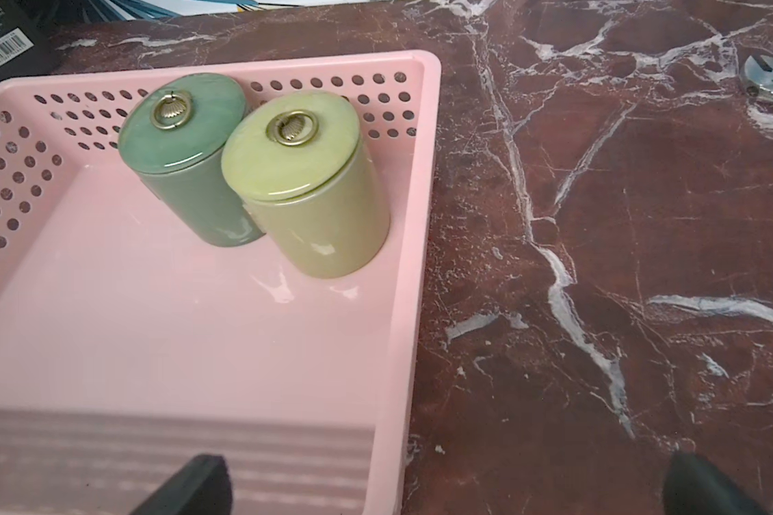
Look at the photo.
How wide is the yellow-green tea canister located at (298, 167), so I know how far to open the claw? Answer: 0.072 metres.
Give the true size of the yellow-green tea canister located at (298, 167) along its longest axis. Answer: 0.109 metres.
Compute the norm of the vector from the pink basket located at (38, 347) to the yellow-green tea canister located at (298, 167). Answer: 0.232 metres.
